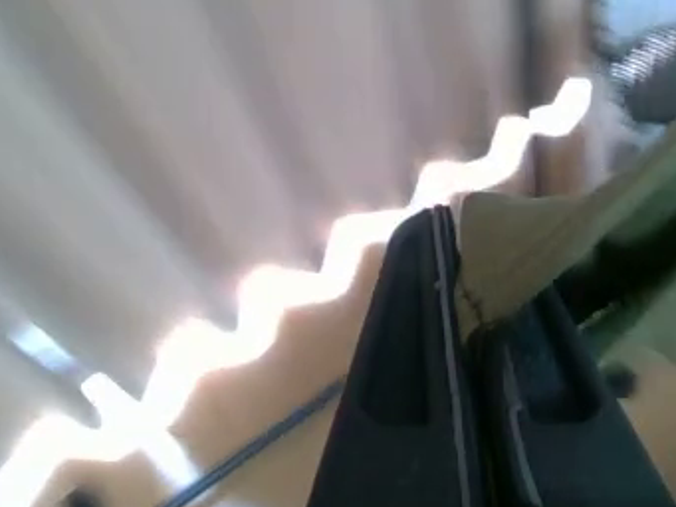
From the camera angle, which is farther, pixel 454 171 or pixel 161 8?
pixel 454 171

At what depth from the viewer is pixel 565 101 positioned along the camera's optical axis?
1155 millimetres

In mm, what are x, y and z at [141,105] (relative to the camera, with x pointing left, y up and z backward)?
(225, 171, -768)

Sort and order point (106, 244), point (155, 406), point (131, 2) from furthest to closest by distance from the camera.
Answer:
point (155, 406)
point (106, 244)
point (131, 2)

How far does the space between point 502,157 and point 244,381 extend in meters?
0.61

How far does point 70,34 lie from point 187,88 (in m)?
0.14

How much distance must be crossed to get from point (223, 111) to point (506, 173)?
59.4 cm

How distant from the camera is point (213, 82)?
79.6cm

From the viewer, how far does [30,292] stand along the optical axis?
84.8 centimetres

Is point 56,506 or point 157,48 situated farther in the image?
point 56,506

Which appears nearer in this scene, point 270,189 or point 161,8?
point 161,8

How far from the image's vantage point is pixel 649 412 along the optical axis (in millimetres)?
857

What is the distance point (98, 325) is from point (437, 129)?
1.937 ft

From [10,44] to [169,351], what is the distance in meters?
0.52

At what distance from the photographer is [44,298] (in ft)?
2.83

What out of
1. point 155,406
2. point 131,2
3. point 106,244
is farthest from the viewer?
point 155,406

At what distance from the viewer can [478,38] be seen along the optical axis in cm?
95.7

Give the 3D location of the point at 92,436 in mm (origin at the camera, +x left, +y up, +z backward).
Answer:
(385, -290, -1050)

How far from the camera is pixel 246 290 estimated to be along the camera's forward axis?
104.2cm

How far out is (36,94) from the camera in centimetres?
70.2

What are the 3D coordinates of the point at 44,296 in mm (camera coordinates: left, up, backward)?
(374, -55, -862)

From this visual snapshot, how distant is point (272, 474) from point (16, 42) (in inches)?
25.31

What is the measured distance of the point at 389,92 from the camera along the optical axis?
3.078ft
